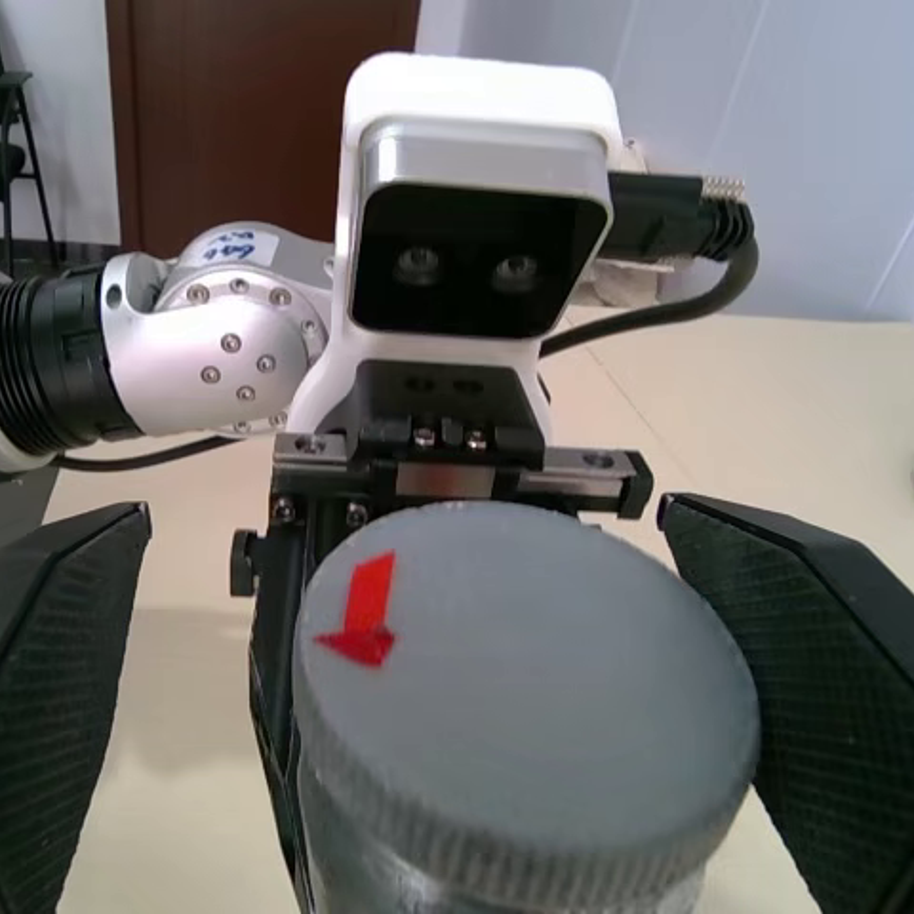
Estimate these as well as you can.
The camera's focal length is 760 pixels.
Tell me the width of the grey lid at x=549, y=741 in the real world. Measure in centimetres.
Side to side, the width of the grey lid at x=549, y=741 is about 4.6cm.

